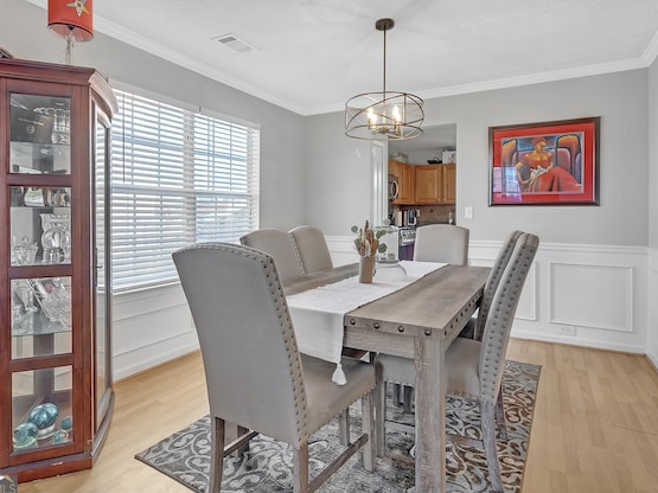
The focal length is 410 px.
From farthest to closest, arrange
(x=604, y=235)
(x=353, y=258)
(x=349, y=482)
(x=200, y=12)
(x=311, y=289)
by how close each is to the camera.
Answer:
1. (x=353, y=258)
2. (x=604, y=235)
3. (x=200, y=12)
4. (x=311, y=289)
5. (x=349, y=482)

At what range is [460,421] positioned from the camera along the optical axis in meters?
2.37

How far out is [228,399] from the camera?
1.53 metres

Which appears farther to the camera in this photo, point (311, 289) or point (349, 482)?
point (311, 289)

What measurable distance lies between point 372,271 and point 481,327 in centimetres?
68

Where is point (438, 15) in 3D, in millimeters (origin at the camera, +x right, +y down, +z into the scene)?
(718, -1521, 2697)

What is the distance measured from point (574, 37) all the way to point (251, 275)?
10.5 ft

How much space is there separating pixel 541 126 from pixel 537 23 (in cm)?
123

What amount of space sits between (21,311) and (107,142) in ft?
3.37

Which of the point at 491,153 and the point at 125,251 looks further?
the point at 491,153

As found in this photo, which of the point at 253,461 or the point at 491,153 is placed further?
the point at 491,153

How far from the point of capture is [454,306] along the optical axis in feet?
5.91

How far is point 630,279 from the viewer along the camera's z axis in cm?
357

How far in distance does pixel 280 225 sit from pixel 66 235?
112 inches

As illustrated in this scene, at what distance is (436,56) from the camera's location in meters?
3.39

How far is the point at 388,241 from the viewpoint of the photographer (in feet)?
17.9

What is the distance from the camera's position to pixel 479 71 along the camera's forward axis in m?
3.75

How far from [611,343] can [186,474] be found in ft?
12.0

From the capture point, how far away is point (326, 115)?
4956mm

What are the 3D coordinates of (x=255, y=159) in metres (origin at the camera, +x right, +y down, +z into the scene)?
(-0.78, -0.92, 4.28)

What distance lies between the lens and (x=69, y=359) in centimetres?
188

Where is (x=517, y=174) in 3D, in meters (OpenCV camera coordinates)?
(1.82, -0.69, 3.97)

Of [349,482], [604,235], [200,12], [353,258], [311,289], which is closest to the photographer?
[349,482]
